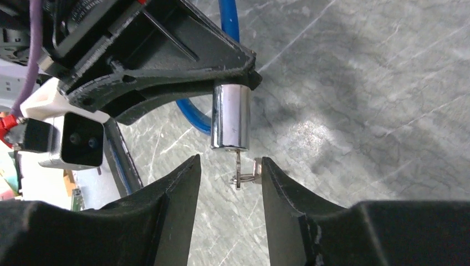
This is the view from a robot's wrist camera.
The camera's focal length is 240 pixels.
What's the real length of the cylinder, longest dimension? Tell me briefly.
Estimated 4.0 centimeters.
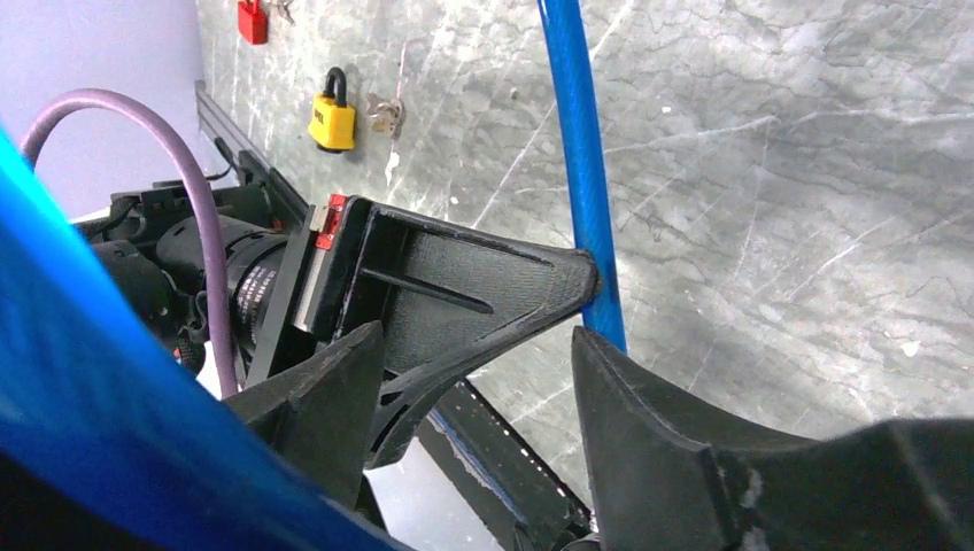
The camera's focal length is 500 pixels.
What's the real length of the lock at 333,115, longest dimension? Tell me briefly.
Estimated 7.0 centimeters.
